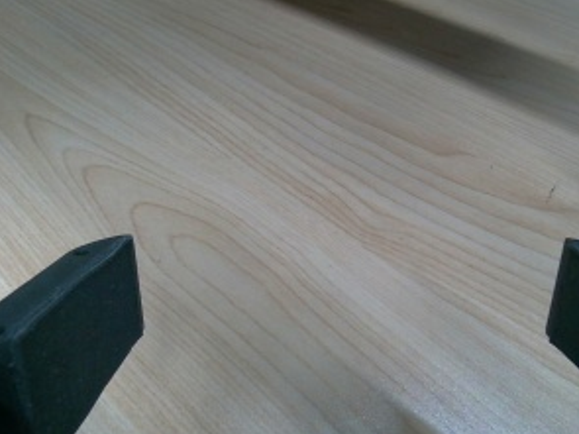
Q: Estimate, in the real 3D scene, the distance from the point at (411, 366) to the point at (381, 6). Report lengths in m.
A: roughly 0.318 meters
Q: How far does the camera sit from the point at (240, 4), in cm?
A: roughly 33.7 centimeters
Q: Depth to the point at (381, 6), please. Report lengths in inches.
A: roughly 14.4 inches
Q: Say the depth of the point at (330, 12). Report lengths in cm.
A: roughly 34.4 centimeters
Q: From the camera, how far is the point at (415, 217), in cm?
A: roughly 20.6 centimeters
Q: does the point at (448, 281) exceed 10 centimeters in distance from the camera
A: yep
